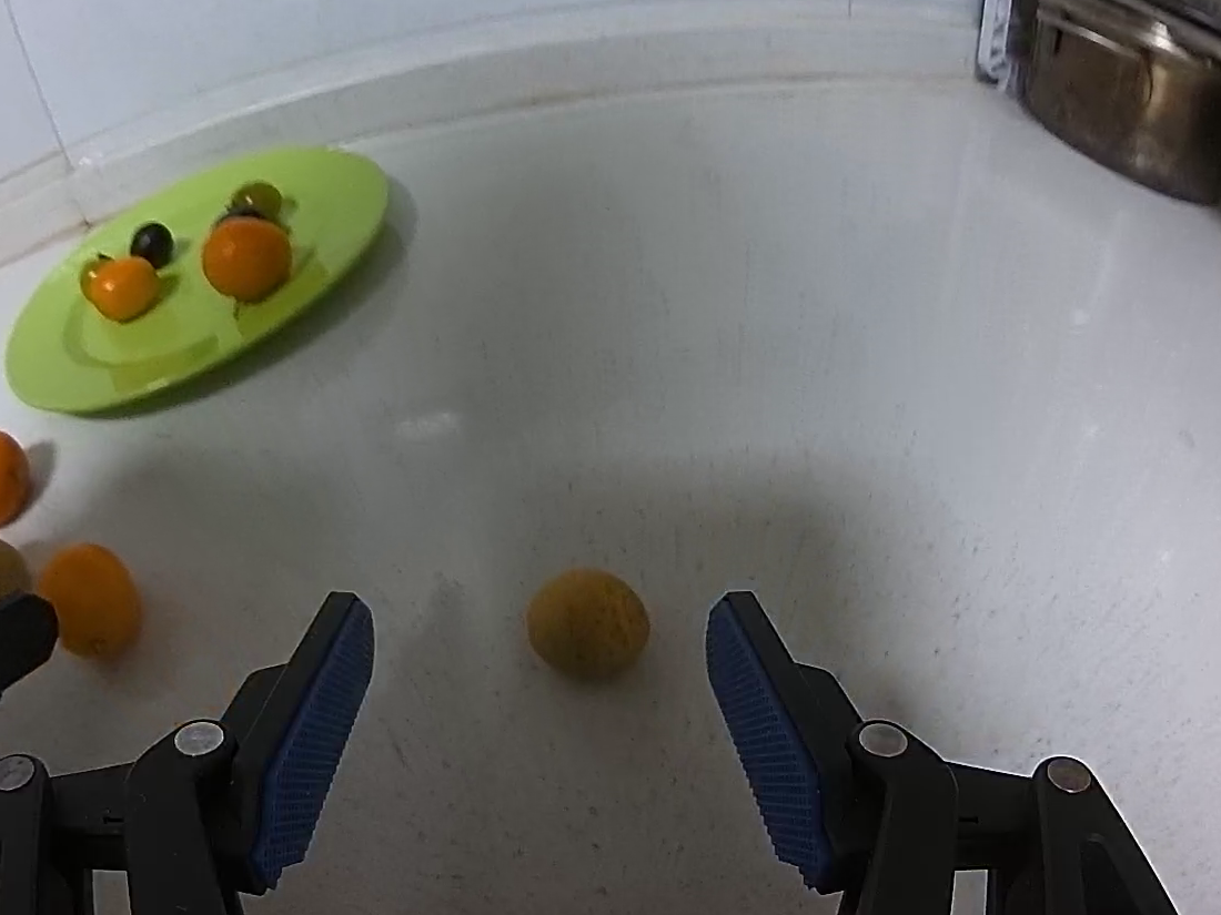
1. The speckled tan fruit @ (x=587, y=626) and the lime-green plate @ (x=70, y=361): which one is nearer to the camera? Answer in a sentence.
Measured from the camera, the closer of the speckled tan fruit @ (x=587, y=626) and the lime-green plate @ (x=70, y=361) is the speckled tan fruit.
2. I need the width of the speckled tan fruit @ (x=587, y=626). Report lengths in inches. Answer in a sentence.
The estimated width of the speckled tan fruit @ (x=587, y=626) is 1.0 inches.
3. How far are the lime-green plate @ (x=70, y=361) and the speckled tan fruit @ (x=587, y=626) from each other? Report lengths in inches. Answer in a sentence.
The actual distance between the lime-green plate @ (x=70, y=361) and the speckled tan fruit @ (x=587, y=626) is close to 10.8 inches.
